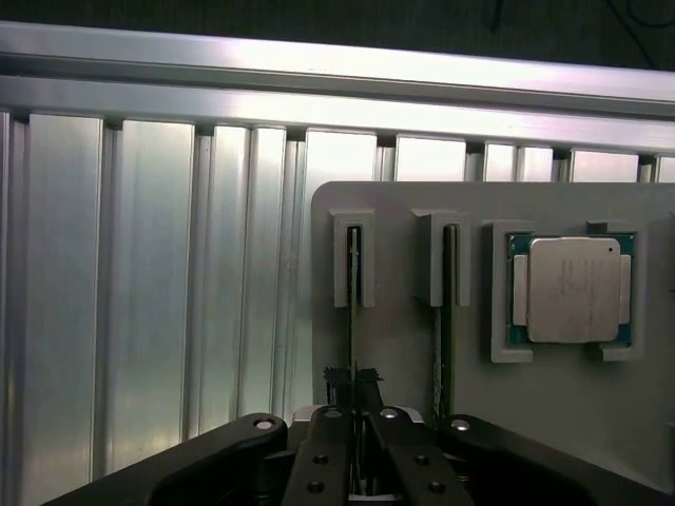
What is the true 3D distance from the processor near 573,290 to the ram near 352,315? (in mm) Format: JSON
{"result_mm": 91}
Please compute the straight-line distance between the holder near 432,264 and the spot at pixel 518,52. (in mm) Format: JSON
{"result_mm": 1101}
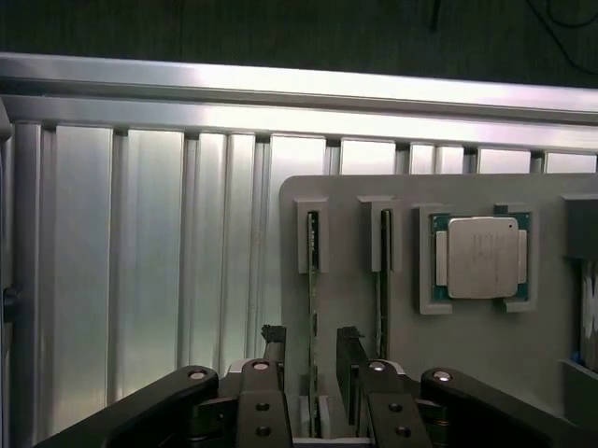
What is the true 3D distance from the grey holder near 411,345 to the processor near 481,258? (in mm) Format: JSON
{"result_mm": 62}
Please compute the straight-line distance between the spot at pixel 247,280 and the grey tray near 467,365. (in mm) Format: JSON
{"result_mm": 134}
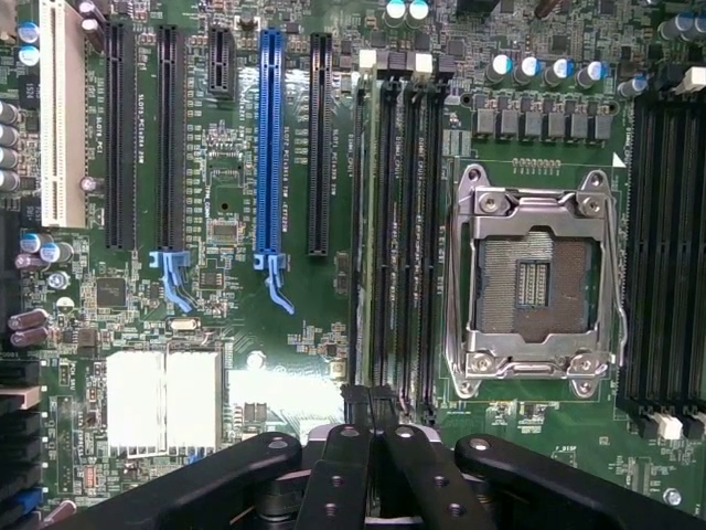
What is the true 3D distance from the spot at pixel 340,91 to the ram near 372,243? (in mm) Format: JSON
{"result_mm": 66}
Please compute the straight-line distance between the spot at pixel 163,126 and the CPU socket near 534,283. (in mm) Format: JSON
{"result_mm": 171}
